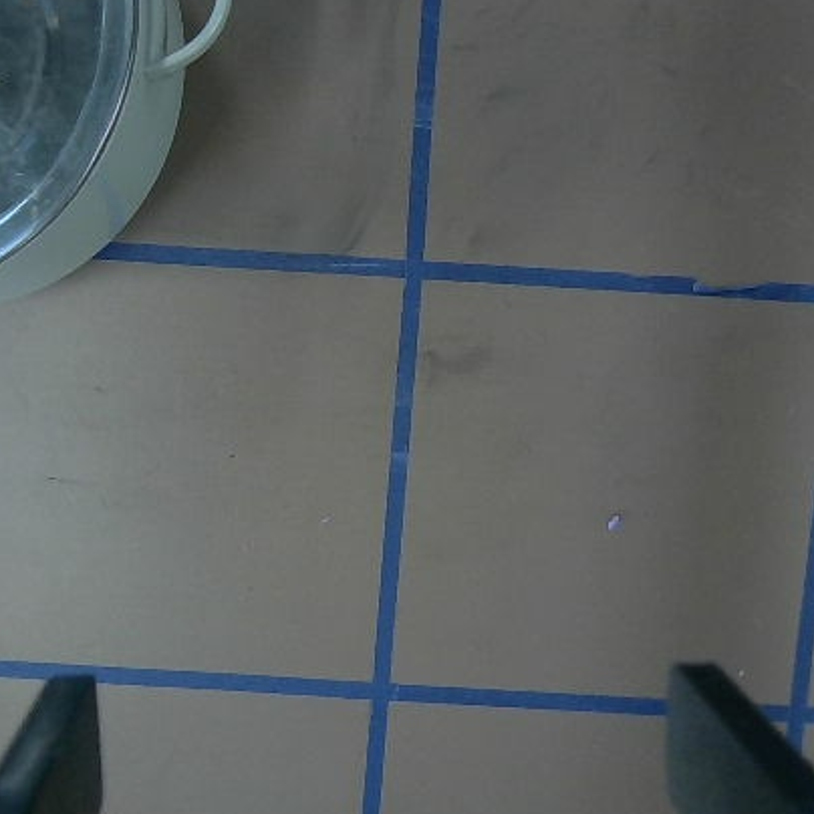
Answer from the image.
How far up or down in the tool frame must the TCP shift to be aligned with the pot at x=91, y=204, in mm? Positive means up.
96

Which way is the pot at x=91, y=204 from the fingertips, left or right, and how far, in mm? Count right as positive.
-107

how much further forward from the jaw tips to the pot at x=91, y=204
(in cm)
25.7

